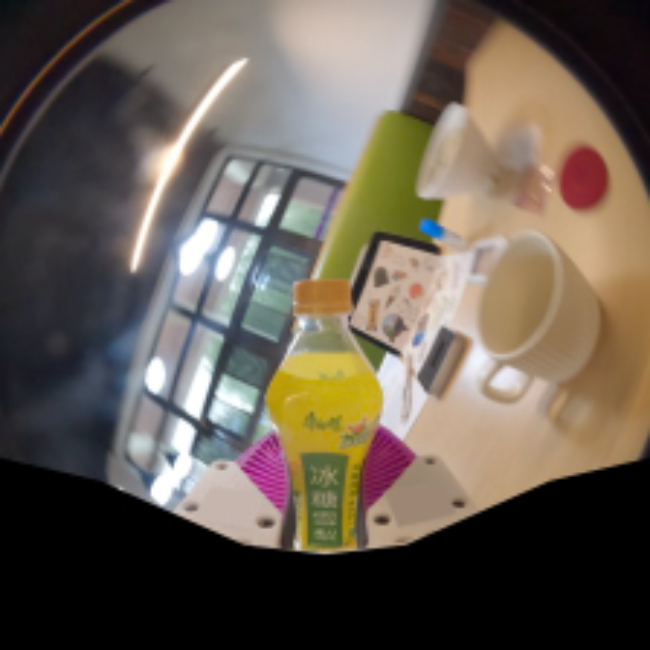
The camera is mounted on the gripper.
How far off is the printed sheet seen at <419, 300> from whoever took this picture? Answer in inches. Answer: 19.7 inches
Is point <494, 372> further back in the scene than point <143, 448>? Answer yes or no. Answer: No
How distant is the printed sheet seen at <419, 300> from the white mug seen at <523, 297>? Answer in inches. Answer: 14.6 inches
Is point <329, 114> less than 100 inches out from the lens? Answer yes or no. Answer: Yes
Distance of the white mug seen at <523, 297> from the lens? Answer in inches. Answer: 5.3 inches
